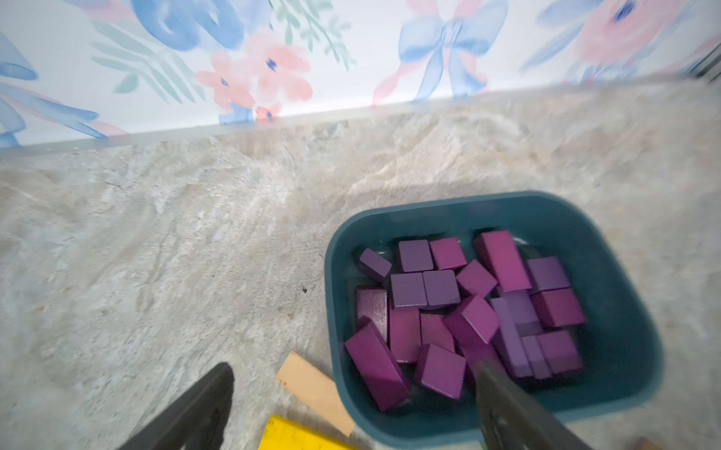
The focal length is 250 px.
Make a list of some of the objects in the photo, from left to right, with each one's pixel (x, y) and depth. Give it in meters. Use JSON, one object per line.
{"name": "beige wooden block", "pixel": [312, 387], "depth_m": 0.210}
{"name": "purple block", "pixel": [371, 263], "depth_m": 0.238}
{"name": "purple block", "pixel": [372, 303], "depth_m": 0.232}
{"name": "purple block", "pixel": [385, 380], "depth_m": 0.204}
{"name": "purple block", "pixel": [404, 336], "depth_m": 0.227}
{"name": "purple block", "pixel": [408, 290], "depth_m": 0.229}
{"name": "purple block", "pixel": [415, 255], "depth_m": 0.242}
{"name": "purple block", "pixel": [433, 330], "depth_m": 0.229}
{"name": "purple block", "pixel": [441, 370], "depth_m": 0.191}
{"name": "purple block", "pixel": [447, 253], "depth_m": 0.245}
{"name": "purple block", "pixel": [474, 323], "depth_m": 0.208}
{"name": "purple block", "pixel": [474, 279], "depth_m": 0.235}
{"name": "purple block", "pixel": [498, 251], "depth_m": 0.250}
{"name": "purple block", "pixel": [507, 342], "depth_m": 0.213}
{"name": "purple block", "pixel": [540, 369], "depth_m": 0.206}
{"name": "purple block", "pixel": [548, 273], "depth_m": 0.238}
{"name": "purple block", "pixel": [558, 348], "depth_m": 0.212}
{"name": "purple block", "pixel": [559, 308], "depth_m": 0.226}
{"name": "teal plastic bin", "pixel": [620, 347], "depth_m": 0.201}

